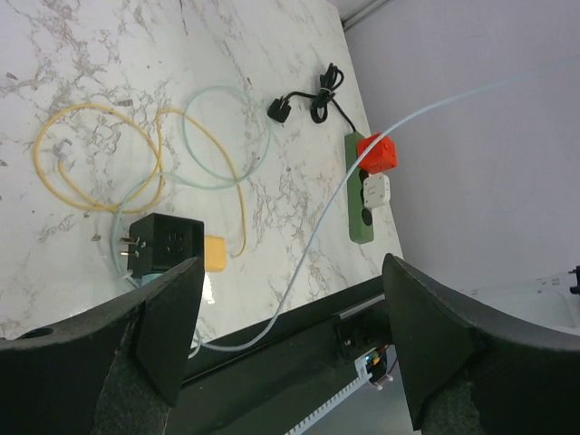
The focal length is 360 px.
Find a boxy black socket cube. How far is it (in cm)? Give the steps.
Location: (164, 240)
Edge pixels: (129, 246), (203, 246)
Apparent span = 203 − 129 = 74 px
True span ≈ 7.7 cm
Depth = focal length × true span / apparent span = 360 × 7.7 / 74 = 37.5 cm
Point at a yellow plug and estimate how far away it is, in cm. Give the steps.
Location: (214, 249)
Edge pixels: (215, 236), (215, 271)
Apparent span = 271 − 236 = 35 px
True span ≈ 4.1 cm
Depth = focal length × true span / apparent span = 360 × 4.1 / 35 = 42.2 cm
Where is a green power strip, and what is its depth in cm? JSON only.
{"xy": [361, 231], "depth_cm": 69.7}
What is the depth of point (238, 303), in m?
0.473
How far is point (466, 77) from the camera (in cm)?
81.5
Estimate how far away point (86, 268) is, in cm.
34.7
